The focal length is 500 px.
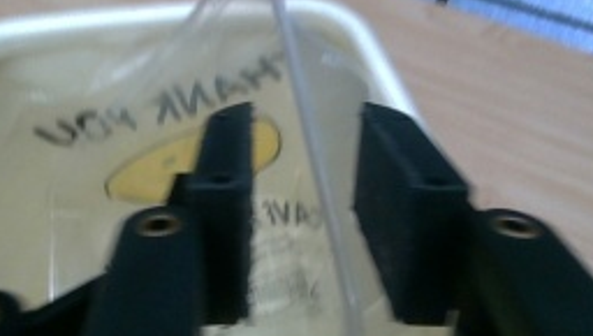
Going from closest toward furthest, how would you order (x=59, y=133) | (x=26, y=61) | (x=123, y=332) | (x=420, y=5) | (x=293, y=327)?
1. (x=123, y=332)
2. (x=26, y=61)
3. (x=59, y=133)
4. (x=293, y=327)
5. (x=420, y=5)

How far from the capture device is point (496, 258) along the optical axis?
0.068 m

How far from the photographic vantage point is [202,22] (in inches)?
7.32

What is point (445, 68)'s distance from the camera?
39.5cm

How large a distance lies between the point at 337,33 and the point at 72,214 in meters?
0.157

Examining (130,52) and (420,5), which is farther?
(420,5)

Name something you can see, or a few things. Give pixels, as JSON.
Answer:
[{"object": "lid", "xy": [276, 22]}]

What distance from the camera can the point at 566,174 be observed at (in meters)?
0.347

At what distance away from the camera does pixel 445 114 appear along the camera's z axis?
36.7 centimetres

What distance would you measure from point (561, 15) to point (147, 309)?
1.602 metres

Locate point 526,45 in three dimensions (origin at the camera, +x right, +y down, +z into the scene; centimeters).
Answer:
(18.8, -10.1, 41.9)

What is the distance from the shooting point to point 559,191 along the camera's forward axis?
0.339 m

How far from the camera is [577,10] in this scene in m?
1.429

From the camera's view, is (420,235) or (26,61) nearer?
(420,235)

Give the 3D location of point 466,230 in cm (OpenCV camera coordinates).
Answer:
(2.5, 0.9, 7.7)

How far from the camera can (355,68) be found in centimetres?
18.1

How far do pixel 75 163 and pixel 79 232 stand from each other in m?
0.045
